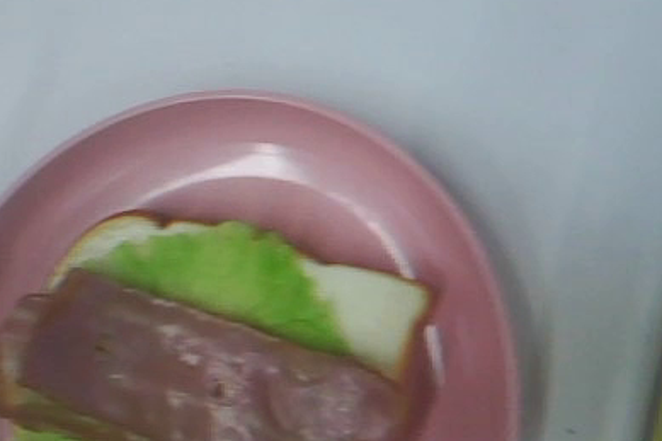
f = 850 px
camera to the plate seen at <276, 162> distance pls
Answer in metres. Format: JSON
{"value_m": 0.319}
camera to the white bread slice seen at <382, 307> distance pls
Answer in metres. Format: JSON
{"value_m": 0.287}
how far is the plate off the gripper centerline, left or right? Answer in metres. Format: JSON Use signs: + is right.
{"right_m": -0.015}
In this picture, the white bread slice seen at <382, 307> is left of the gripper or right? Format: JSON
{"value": "right"}
